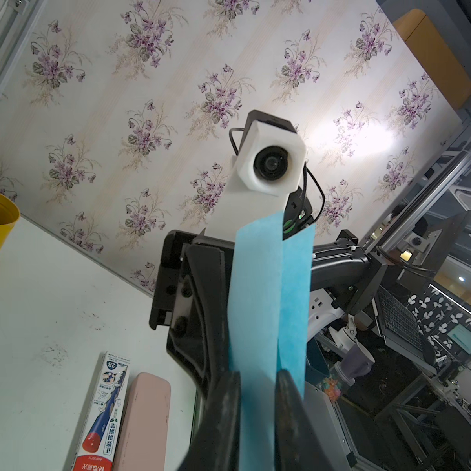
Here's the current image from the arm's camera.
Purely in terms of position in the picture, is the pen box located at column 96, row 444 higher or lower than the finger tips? lower
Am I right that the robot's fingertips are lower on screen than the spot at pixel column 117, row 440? no
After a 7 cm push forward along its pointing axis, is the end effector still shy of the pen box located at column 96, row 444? yes
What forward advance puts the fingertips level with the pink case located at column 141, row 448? ~15 cm
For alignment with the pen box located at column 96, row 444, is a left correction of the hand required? yes
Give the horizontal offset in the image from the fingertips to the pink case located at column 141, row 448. left: 17 cm
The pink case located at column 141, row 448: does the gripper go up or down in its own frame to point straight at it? down
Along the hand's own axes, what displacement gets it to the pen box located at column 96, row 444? left: 23 cm; down: 33 cm; forward: 14 cm
